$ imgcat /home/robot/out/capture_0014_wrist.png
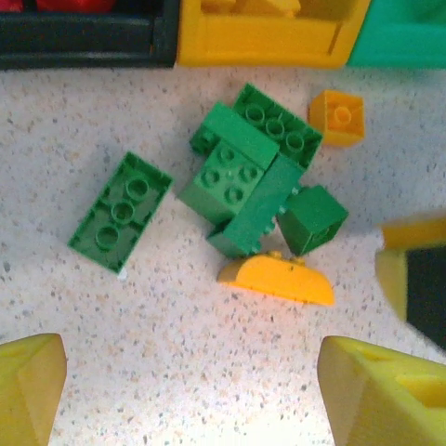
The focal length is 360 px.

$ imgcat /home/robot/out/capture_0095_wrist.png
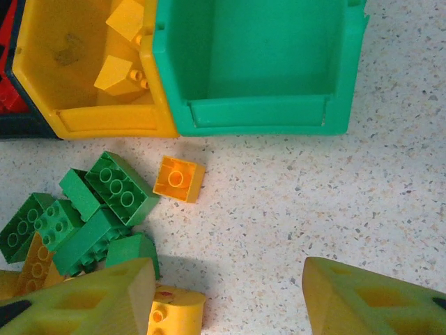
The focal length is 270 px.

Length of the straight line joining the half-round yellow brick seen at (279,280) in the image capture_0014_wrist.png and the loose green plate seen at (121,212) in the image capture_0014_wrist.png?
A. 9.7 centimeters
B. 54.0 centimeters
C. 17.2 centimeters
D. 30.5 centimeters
A
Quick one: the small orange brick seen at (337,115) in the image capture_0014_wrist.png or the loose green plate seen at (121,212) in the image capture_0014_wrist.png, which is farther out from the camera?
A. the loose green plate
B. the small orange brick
B
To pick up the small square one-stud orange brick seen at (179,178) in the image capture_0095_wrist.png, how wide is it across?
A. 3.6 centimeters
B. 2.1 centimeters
A
